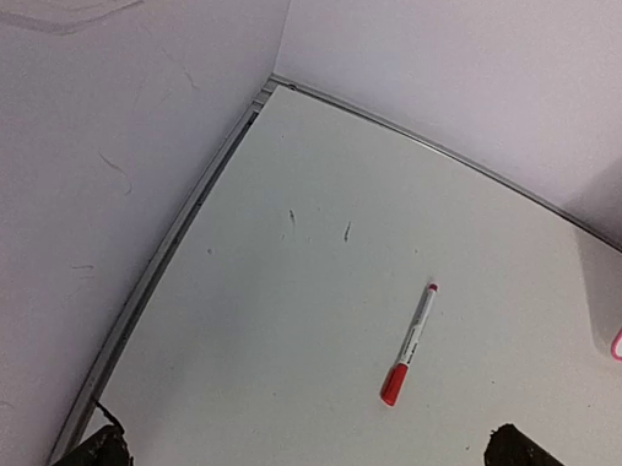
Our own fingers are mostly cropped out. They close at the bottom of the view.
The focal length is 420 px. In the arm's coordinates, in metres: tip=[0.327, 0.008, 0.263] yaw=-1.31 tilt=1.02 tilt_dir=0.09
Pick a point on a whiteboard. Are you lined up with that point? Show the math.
Whiteboard: pixel (264, 437)
Spot straight below the gripper: (227, 462)
Gap right in the picture ≈ 0.030 m
Gap up in the picture ≈ 0.025 m
Picture right, in the arm's axes = (cos(yaw), sin(yaw)) = (cos(-1.31), sin(-1.31)) = (0.258, -0.966)
Picture up, in the arm's axes = (-sin(yaw), cos(yaw)) = (0.966, 0.258)
Move = gap right × picture right + gap up × picture up = 0.030 × (0.258, -0.966) + 0.025 × (0.966, 0.258) = (0.032, -0.023) m
New position = tip + move = (0.327, 0.008) + (0.032, -0.023) = (0.359, -0.015) m
Distance to move = √(0.032² + (-0.023)²) = 0.039 m
Lined up (within 0.02 m)? 0.039 ≥ 0.02, so no
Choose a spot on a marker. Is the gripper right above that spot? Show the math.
Marker: pixel (398, 373)
Spot straight below the gripper: (227, 462)
Gap right in the picture ≈ 0.157 m
Gap up in the picture ≈ 0.088 m
Picture right, in the arm's axes = (cos(yaw), sin(yaw)) = (cos(-1.31), sin(-1.31)) = (0.258, -0.966)
Picture up, in the arm's axes = (-sin(yaw), cos(yaw)) = (0.966, 0.258)
Move = gap right × picture right + gap up × picture up = 0.157 × (0.258, -0.966) + 0.088 × (0.966, 0.258) = (0.126, -0.129) m
New position = tip + move = (0.327, 0.008) + (0.126, -0.129) = (0.453, -0.121) m
Distance to move = √(0.126² + (-0.129)²) = 0.180 m
Lined up (within 0.02 m)? 0.180 ≥ 0.02, so no
